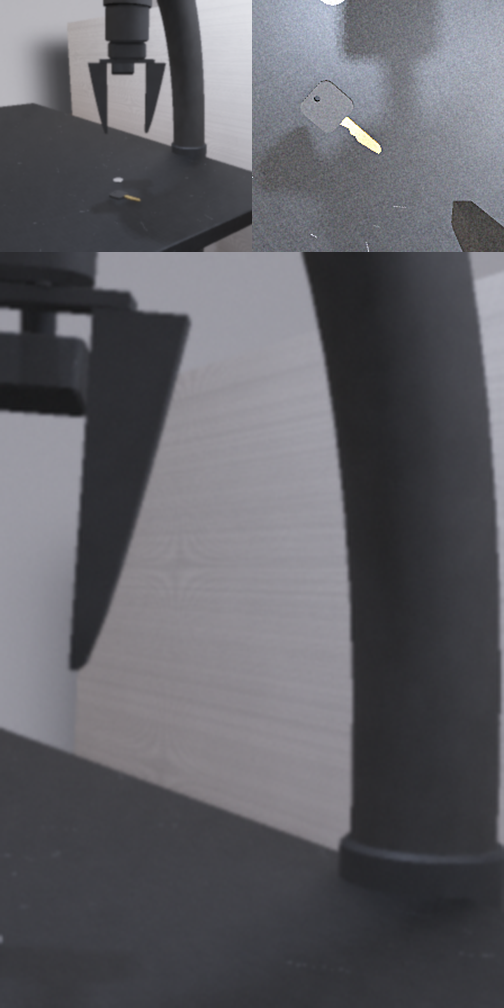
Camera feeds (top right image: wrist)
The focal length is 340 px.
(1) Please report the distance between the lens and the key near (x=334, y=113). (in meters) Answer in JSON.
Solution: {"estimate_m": 0.216}
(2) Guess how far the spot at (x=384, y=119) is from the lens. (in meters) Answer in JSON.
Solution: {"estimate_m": 0.224}
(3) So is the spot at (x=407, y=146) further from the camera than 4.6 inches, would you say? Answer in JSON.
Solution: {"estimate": true}
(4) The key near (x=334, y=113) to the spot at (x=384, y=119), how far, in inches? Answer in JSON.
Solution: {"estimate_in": 1.3}
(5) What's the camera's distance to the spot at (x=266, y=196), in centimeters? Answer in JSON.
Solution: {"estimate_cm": 23.7}
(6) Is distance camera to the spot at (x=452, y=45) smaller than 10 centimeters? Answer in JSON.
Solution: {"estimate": false}
